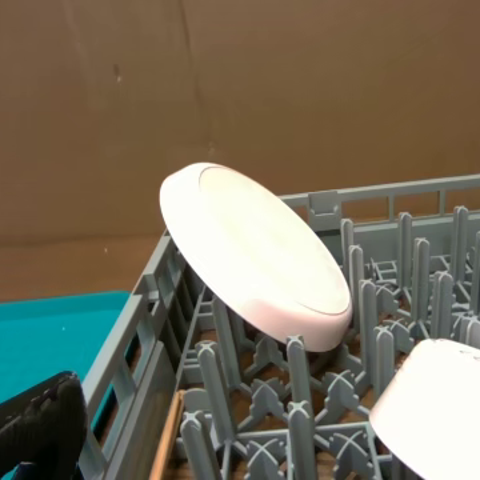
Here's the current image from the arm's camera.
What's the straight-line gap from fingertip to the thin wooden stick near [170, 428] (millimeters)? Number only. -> 235
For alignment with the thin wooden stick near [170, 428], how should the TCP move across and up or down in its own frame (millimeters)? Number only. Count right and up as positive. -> -83, -169
